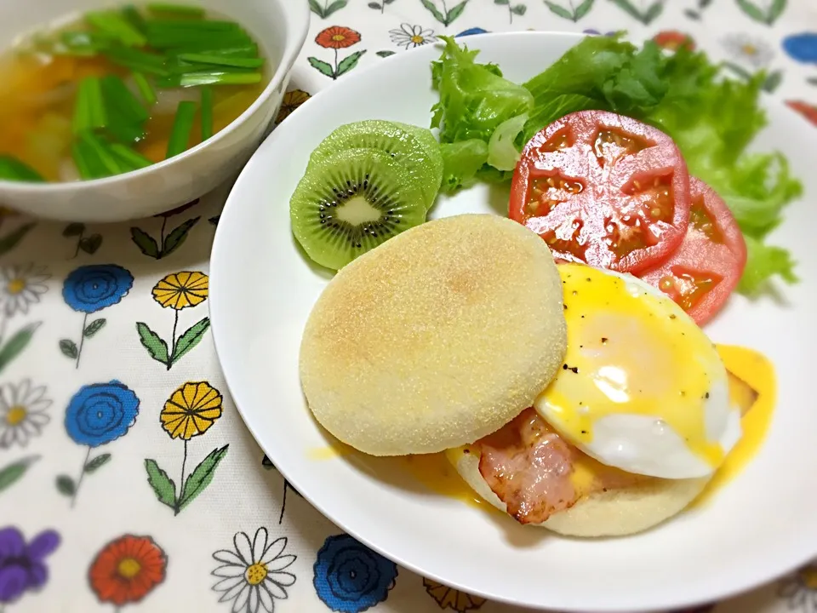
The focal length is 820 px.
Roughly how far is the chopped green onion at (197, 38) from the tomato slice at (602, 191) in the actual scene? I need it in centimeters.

Somewhere around 18.7 centimeters.

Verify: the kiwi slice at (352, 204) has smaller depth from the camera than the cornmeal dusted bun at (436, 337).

no

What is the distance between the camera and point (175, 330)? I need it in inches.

Approximately 12.1 inches.

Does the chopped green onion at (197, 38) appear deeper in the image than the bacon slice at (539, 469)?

yes

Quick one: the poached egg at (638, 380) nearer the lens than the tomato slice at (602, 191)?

yes

